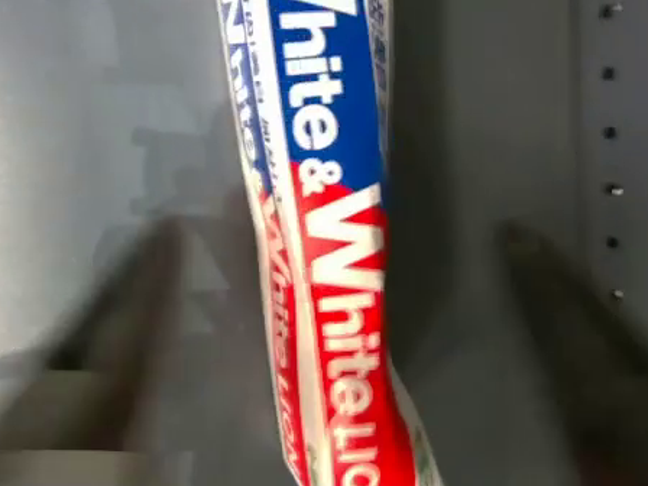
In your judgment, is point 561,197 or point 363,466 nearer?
point 363,466

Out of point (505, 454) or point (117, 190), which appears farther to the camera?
point (505, 454)

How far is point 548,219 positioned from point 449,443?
0.357ft

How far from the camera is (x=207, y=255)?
14.6 centimetres

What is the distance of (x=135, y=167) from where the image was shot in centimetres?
13.1

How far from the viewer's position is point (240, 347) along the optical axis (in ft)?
0.513

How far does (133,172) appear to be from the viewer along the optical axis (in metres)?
0.131

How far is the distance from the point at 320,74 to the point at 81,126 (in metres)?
0.066

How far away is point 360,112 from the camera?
112mm

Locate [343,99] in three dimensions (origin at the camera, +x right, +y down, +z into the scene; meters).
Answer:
(0.004, -0.033, 0.111)

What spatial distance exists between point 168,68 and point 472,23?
12.5 cm

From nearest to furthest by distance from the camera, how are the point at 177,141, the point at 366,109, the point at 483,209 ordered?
1. the point at 366,109
2. the point at 177,141
3. the point at 483,209

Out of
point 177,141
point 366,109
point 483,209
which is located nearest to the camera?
point 366,109

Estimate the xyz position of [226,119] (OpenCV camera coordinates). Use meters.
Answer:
(-0.029, -0.037, 0.145)

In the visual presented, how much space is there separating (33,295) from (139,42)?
75mm

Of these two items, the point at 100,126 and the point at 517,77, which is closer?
the point at 100,126

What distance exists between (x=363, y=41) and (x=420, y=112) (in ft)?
0.262

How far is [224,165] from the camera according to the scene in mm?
146

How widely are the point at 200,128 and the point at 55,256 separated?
5.4cm

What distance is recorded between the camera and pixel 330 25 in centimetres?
10.9

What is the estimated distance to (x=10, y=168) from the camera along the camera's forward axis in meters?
0.120

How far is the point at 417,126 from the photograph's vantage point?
0.187 metres

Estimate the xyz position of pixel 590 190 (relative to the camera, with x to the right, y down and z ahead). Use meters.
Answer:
(0.120, -0.024, 0.223)
